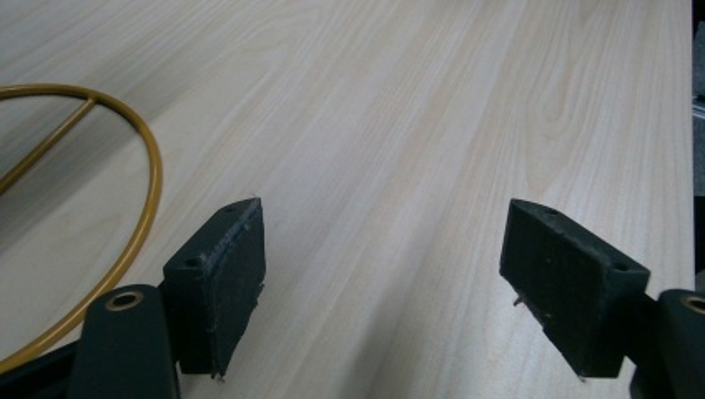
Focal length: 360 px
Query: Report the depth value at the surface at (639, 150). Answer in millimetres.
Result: 188 millimetres.
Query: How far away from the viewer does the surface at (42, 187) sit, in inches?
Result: The camera is 6.7 inches from the surface at (42, 187).
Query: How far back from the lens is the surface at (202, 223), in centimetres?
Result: The surface at (202, 223) sits about 16.2 centimetres away.
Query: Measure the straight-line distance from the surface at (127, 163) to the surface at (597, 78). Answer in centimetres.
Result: approx 26.7 centimetres
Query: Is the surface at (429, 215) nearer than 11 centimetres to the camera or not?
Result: No
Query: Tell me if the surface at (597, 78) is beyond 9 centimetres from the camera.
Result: Yes
